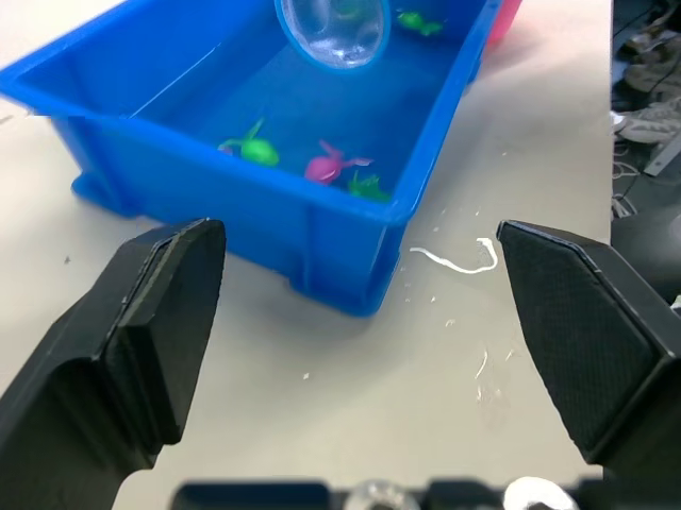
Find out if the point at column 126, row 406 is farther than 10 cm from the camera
No
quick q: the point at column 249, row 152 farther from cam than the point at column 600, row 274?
Yes
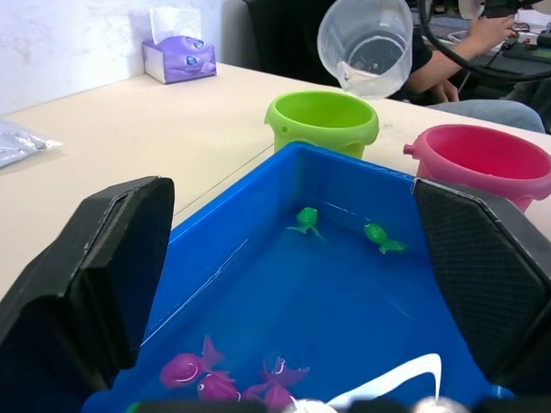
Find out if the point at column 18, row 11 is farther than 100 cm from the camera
No
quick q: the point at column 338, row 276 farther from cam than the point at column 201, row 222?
Yes
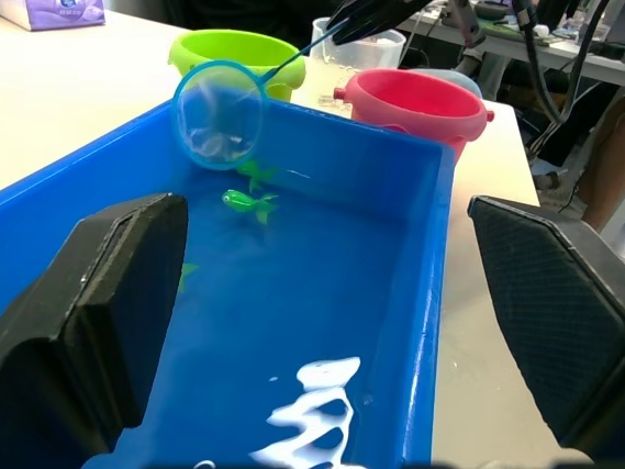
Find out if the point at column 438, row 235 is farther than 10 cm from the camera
Yes
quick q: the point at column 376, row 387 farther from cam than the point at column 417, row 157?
No
